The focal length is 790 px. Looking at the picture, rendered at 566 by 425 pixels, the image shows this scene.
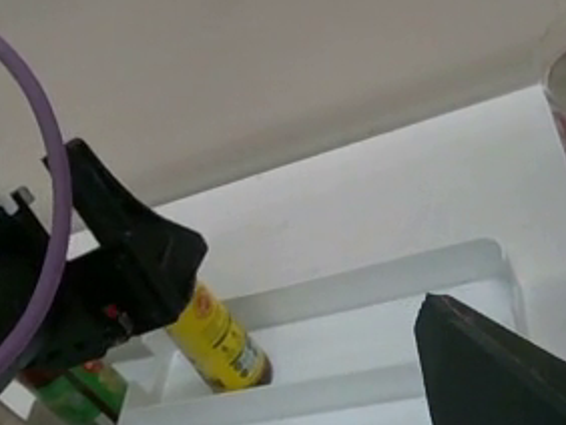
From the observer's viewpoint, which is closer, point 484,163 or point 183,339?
point 183,339

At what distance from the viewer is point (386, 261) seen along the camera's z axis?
52.3 centimetres

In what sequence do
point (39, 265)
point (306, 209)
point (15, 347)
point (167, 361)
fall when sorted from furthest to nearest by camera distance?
point (306, 209) → point (167, 361) → point (39, 265) → point (15, 347)

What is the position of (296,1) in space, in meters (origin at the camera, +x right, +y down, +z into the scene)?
(0.010, -0.171, 0.642)

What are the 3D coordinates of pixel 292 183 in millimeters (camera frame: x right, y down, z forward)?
(7, -25, 695)

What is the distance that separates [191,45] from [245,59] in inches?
1.91

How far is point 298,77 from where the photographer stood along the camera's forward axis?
0.695 metres

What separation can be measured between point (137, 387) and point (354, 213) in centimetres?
21.3

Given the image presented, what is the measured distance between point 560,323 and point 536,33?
0.268 metres

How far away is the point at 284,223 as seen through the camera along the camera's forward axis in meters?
0.661

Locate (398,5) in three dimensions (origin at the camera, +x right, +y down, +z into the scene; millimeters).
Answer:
(90, -165, 635)

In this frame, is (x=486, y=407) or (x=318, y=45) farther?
(x=318, y=45)

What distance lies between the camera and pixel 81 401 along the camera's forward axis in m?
0.530

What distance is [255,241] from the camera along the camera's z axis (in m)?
0.661

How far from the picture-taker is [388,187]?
632 millimetres

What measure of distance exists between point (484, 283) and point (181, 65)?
337 millimetres

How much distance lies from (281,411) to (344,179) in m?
0.227

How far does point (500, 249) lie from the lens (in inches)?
19.23

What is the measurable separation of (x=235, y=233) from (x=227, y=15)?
18.5cm

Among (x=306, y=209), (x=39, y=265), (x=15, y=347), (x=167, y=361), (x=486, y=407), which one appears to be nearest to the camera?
(x=486, y=407)

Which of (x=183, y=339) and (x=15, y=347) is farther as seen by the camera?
(x=183, y=339)

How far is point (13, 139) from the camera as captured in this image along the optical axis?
78.7cm

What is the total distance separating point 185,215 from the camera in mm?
742
